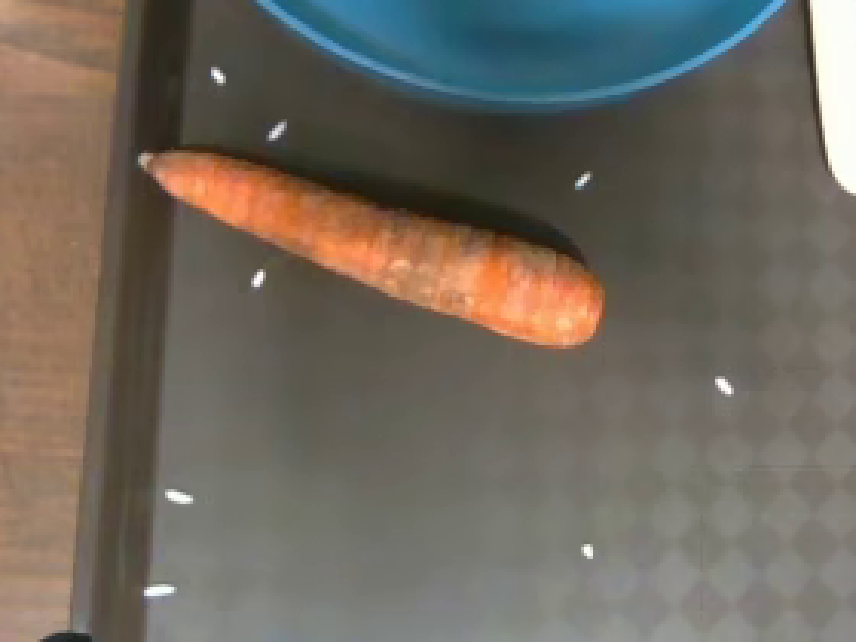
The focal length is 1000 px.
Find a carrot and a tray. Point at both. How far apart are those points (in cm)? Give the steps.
Carrot: at (472, 273), depth: about 26.7 cm
Tray: at (368, 466), depth: about 27.8 cm
Offset in the image plane: about 6.1 cm
Depth offset = 27.8 - 26.7 = 1.1 cm
Straight-line distance = sqrt(offset in the image plane^2 + depth offset^2) = sqrt(6.1^2 + 1.1^2) = 6.2 cm
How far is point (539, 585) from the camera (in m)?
0.281
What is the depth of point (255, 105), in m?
0.288
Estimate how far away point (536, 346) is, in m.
0.292
